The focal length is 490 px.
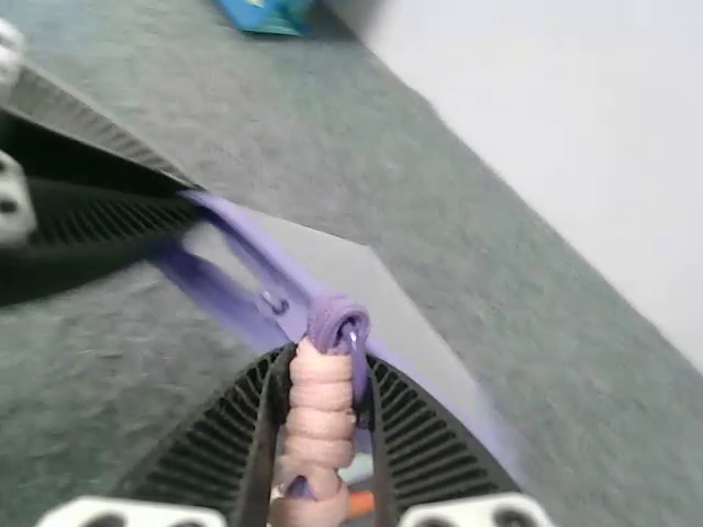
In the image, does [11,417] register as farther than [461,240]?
No

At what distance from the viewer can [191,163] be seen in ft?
1.164

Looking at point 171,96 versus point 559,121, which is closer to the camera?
point 171,96

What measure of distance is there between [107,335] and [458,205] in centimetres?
30.1

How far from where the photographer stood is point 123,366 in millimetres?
256

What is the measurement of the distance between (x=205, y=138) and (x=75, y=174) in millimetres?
252

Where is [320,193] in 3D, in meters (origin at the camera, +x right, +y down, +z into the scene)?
(-0.033, -0.055, 0.387)

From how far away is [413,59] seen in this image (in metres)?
0.523

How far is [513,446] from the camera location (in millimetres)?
315

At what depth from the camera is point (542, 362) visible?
36.8 centimetres

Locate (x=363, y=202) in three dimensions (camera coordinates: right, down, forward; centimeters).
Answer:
(0.0, -5.0, 40.0)

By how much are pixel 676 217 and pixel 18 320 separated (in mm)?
464

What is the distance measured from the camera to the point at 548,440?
0.328 metres

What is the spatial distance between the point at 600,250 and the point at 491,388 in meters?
0.205

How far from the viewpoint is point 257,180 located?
1.213ft

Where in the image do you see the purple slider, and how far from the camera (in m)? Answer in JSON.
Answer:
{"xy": [335, 323], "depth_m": 0.103}

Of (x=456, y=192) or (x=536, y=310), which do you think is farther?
(x=456, y=192)

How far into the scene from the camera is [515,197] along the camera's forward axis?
491 mm
